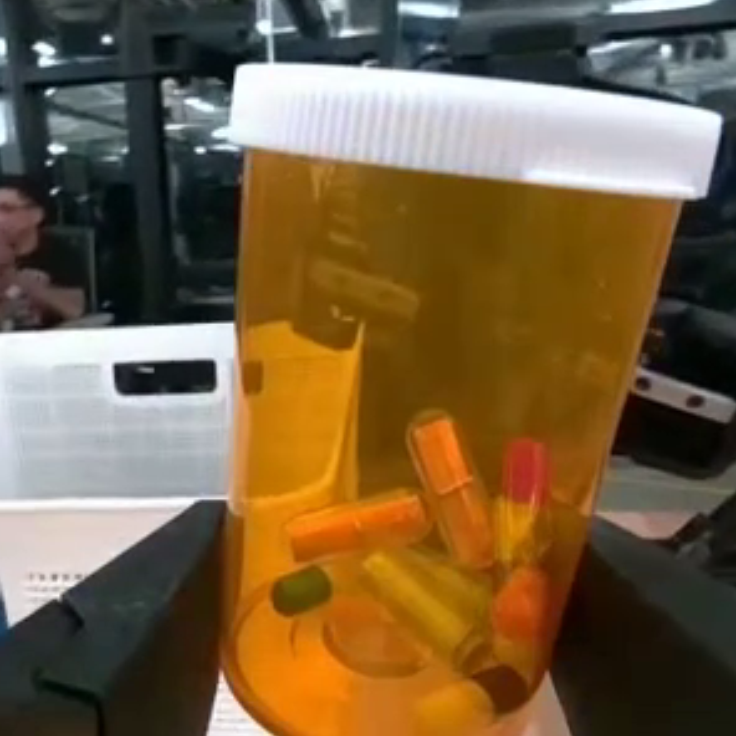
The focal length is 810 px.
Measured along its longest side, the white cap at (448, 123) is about 42 mm.
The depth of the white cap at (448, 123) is 66 mm.
